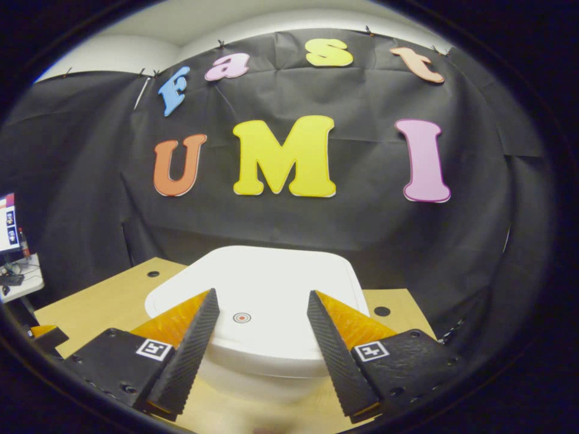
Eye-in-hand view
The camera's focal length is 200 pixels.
### Please determine whether the spot at <393, 274> is closer to the camera than the spot at <403, 187>.
no

### Give the 3D distance separating the spot at <351, 184> and the spot at <403, 187>.
I'd say 0.162 m.

### Compare the depth of the spot at <351, 184> and the spot at <183, 191>; which is closer to the camera?
The nearer one is the spot at <351, 184>.

### What's the distance from my viewpoint to the spot at <187, 327>?
I'd estimate 0.084 m.

